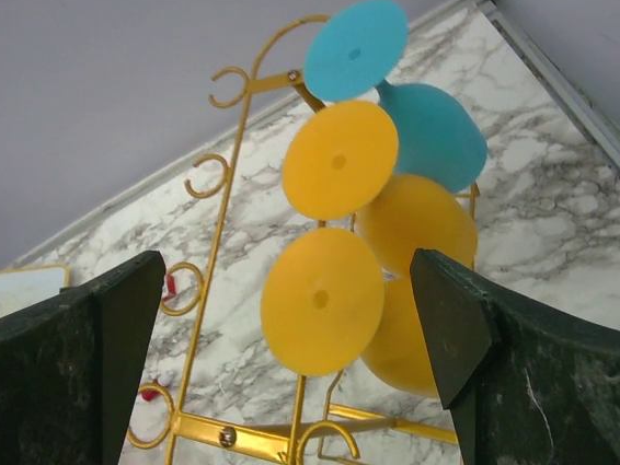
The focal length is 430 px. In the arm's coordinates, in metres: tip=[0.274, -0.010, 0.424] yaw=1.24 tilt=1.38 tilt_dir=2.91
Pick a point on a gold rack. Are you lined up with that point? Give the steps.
Gold rack: at (278, 443)
Where the gripper would land, going straight down: (356, 301)
Gap right in the image ≈ -0.050 m
Gap up in the image ≈ -0.061 m
Image right, in the arm's axes = (cos(yaw), sin(yaw)) = (cos(1.24), sin(1.24)) = (0.325, 0.946)
Image up, in the arm's axes = (-sin(yaw), cos(yaw)) = (-0.946, 0.325)
Move = gap right × image right + gap up × image up = -0.050 × (0.325, 0.946) + (-0.061) × (-0.946, 0.325) = (0.041, -0.067) m
New position = tip + move = (0.274, -0.010) + (0.041, -0.067) = (0.315, -0.077) m
Distance to move = √(0.041² + (-0.067)²) = 0.079 m
Lined up (within 0.02 m)? 0.079 ≥ 0.02, so no
